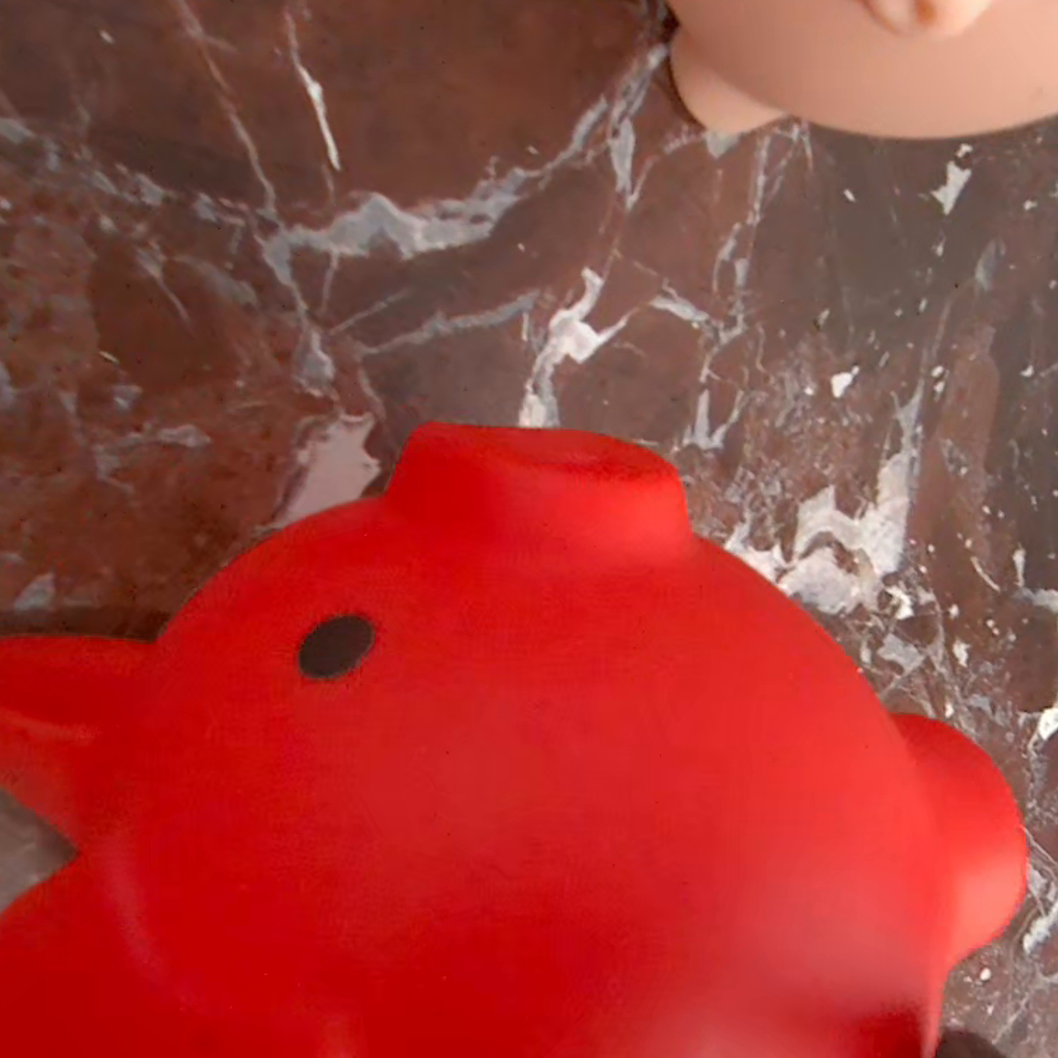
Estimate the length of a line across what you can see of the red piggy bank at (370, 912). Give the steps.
True size ~ 10.1 cm
Edges: (6, 912), (1010, 912)
Size in the image = 1010 - 6 = 1004 px
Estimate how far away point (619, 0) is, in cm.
16.3
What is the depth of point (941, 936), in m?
0.092
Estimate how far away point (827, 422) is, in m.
0.209
